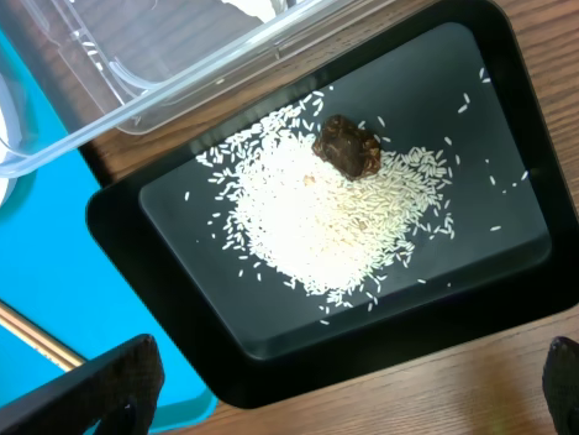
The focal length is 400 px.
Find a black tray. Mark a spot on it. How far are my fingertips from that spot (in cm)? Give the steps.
Where the fingertips would meet: at (350, 358), depth ≈ 9.5 cm
Black tray: at (240, 323), depth ≈ 31.8 cm
Ahead = object depth − fingertip depth = 31.8 − 9.5 = 22.3 cm
Right of the fingertips ≈ -8.8 cm
Down from the fingertips ≈ 5.4 cm
Straight-line distance = √(ahead² + right² + down²) = √(22.3² + (-8.8)² + 5.4²) = 24.6 cm
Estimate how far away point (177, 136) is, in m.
0.267
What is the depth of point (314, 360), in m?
0.309
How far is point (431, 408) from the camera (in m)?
0.330
